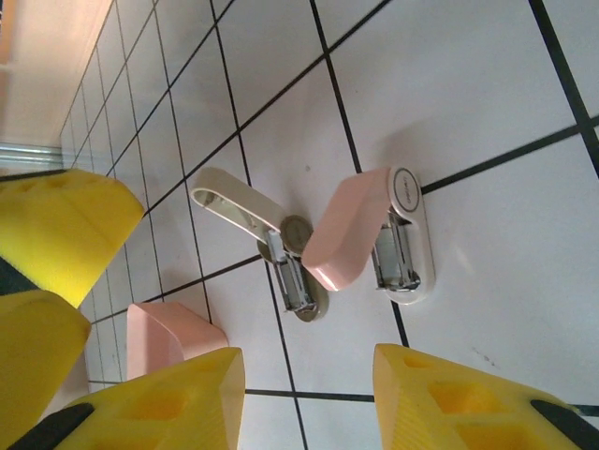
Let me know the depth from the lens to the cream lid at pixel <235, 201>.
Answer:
8.0 in
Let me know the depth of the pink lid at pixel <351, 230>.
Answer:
5.8 in
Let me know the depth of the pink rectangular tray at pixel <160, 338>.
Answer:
14.8 in
